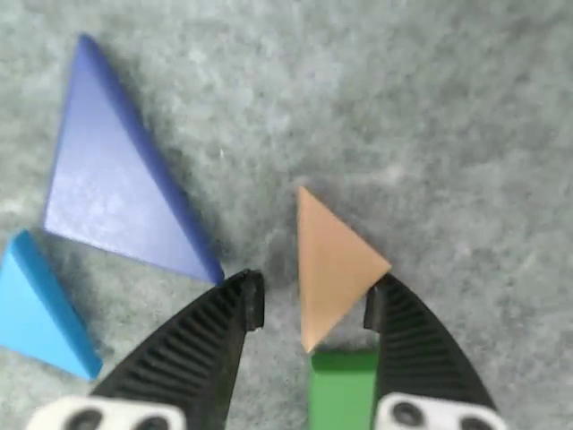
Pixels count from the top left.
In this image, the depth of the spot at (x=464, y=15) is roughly 9 cm.
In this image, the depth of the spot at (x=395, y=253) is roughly 11 cm.
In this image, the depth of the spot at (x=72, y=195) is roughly 10 cm.
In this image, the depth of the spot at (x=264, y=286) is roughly 12 cm.
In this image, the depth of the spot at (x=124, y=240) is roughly 11 cm.
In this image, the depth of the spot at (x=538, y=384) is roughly 13 cm.
